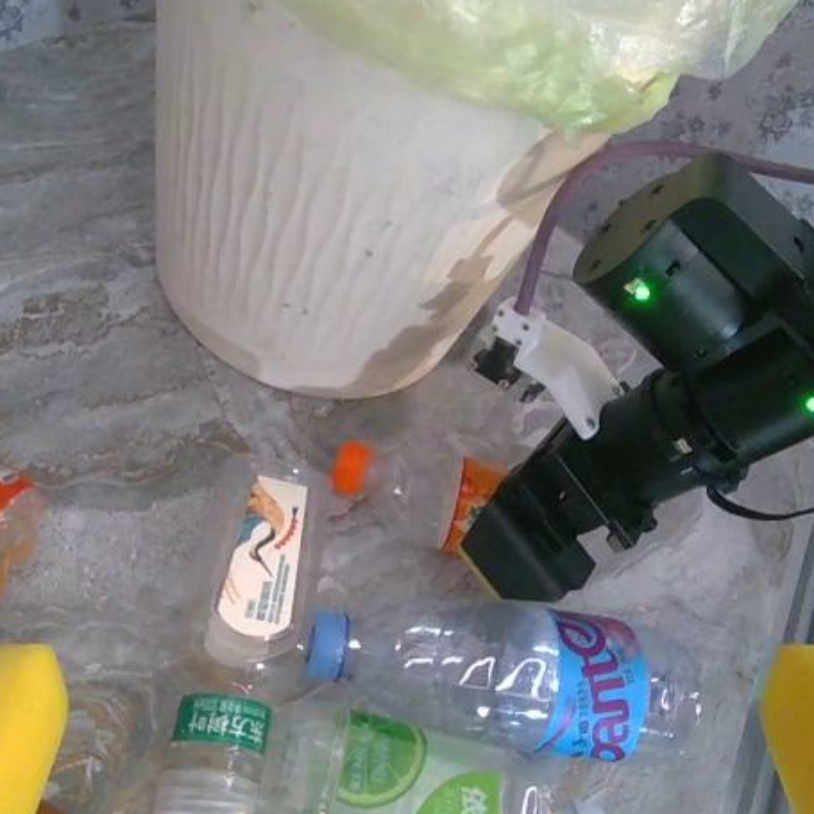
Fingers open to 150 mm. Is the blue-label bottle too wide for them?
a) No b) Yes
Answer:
a) No
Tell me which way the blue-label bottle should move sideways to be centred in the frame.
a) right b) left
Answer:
b) left
